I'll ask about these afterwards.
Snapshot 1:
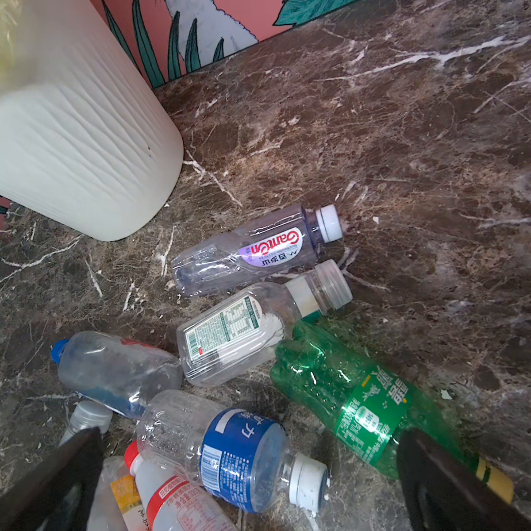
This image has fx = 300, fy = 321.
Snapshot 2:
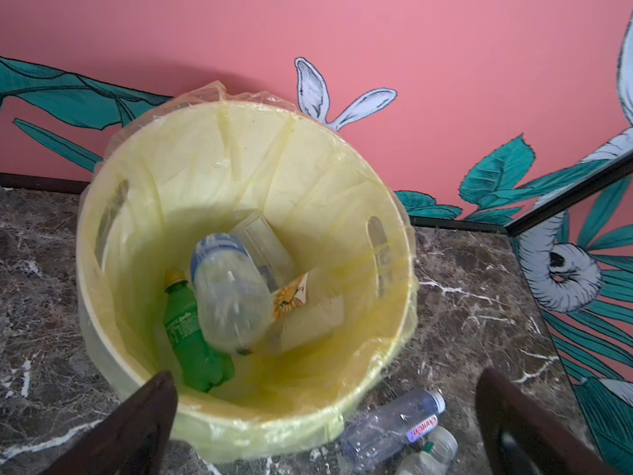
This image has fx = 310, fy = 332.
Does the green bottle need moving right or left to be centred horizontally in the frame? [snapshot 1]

left

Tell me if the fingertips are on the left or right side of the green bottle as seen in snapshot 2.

right

